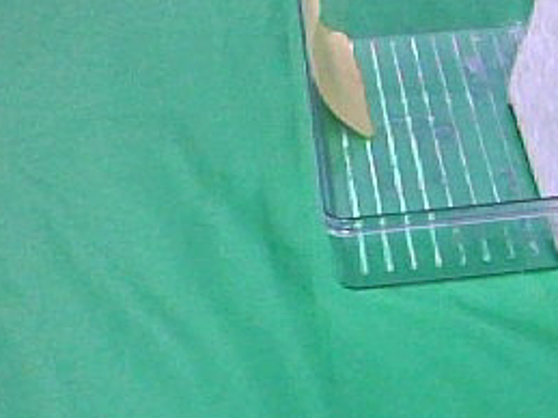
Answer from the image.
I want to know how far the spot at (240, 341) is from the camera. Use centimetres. 44.8
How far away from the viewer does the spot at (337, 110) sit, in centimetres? 52.1
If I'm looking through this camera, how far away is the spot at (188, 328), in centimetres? 45.5
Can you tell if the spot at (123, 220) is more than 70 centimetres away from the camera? no
